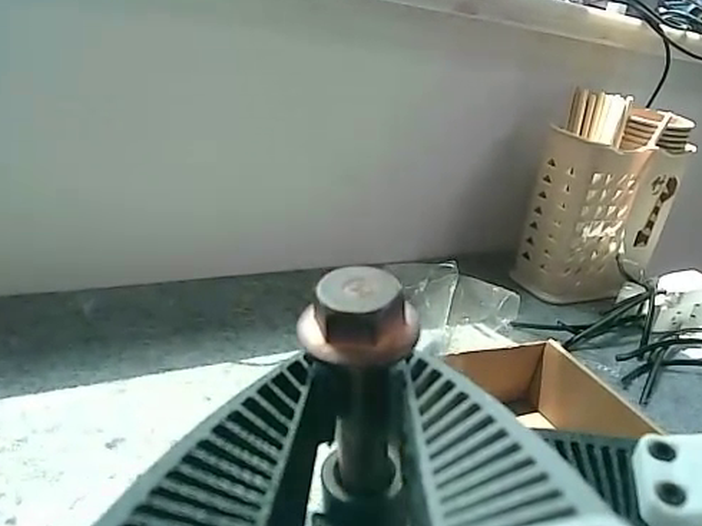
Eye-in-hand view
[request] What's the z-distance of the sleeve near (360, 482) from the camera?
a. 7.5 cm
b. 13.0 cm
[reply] b
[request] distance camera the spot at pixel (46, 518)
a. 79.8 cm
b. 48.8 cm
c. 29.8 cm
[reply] c
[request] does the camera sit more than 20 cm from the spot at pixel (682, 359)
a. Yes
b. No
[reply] a
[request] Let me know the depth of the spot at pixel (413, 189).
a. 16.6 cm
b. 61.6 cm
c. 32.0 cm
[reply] b
